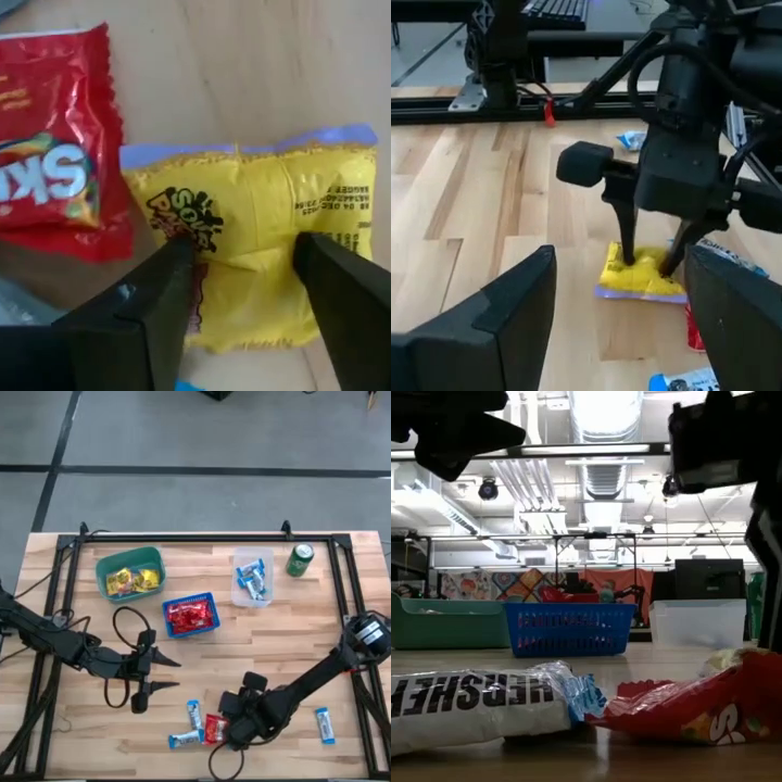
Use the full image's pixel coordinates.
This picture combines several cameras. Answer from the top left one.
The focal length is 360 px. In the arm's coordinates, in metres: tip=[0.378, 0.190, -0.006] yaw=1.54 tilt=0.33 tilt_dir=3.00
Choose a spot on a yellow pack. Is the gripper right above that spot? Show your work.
Yellow pack: at (257, 235)
Going straight down, the gripper lands at: (256, 252)
Error right in the picture ≈ -0.002 m
Error up in the picture ≈ 0.008 m
Picture right, in the arm's axes = (cos(yaw), sin(yaw)) = (cos(1.54), sin(1.54)) = (0.031, 1.000)
Picture up, in the arm's axes = (-sin(yaw), cos(yaw)) = (-1.000, 0.031)
Move = error right · picture right + error up · picture up = -0.002 · (0.031, 1.000) + 0.008 · (-1.000, 0.031) = (-0.008, -0.002) m
New position = tip + move = (0.378, 0.190) + (-0.008, -0.002) = (0.370, 0.188) m
Distance to move = √((-0.008)² + (-0.002)²) = 0.008 m
Lined up (within 0.02 m)? 0.008 < 0.02, so yes
